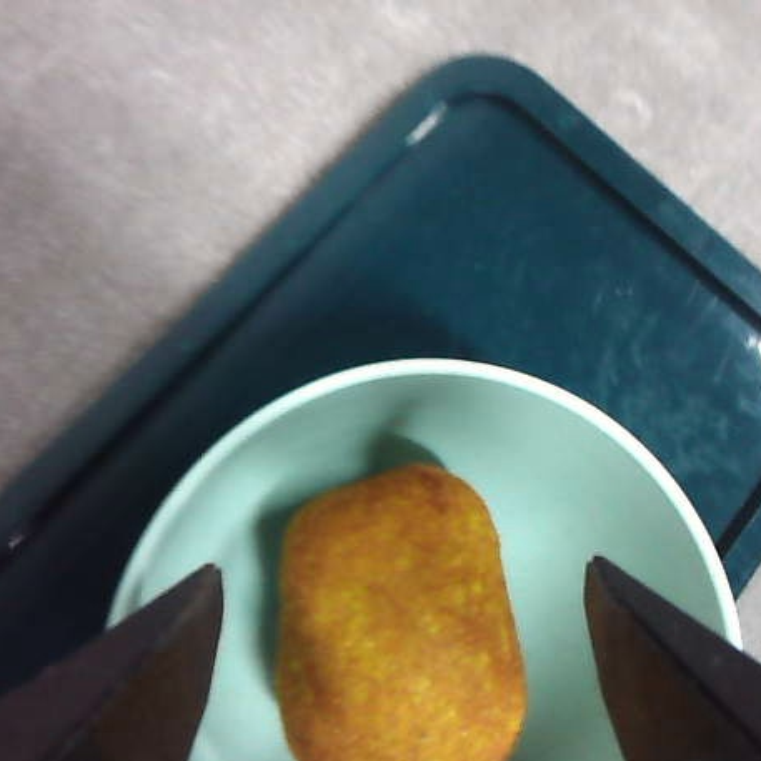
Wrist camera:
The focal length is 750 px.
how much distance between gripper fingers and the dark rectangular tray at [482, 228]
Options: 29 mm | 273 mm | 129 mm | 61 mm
129 mm
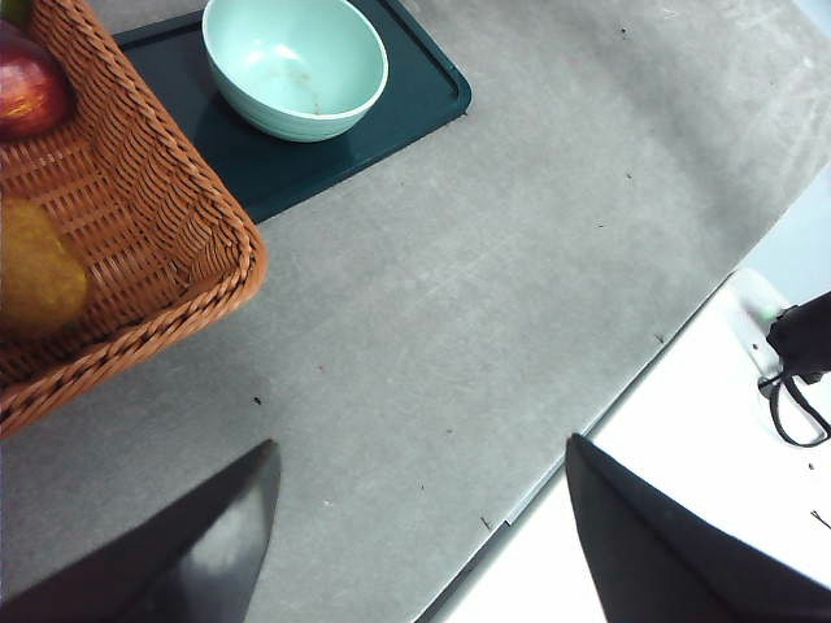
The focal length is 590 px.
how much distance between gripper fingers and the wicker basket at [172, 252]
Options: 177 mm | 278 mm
278 mm
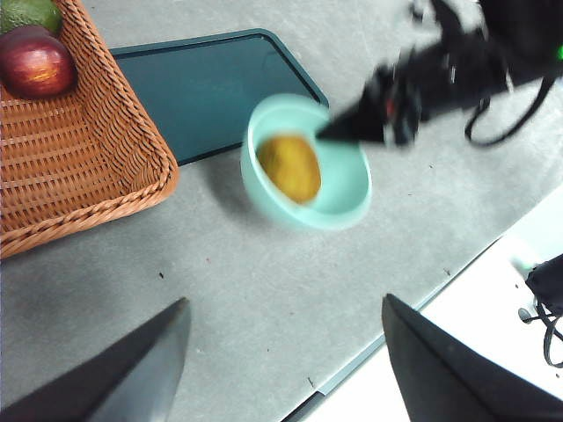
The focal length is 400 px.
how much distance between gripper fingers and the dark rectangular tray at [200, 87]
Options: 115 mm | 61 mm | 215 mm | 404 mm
404 mm
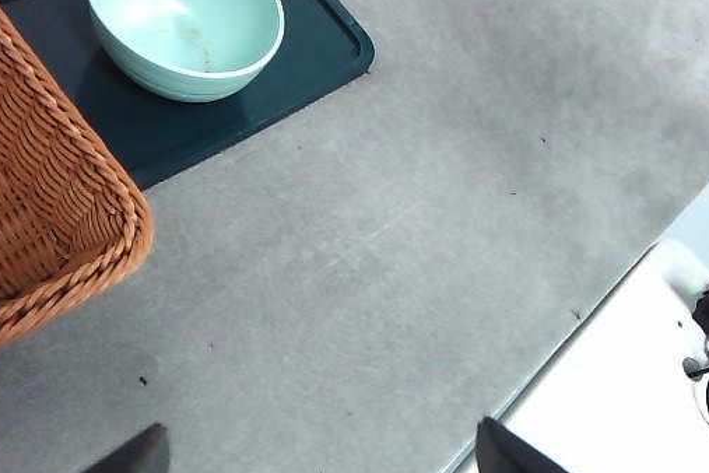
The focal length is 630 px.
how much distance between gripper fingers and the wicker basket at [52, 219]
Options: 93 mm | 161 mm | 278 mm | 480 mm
278 mm
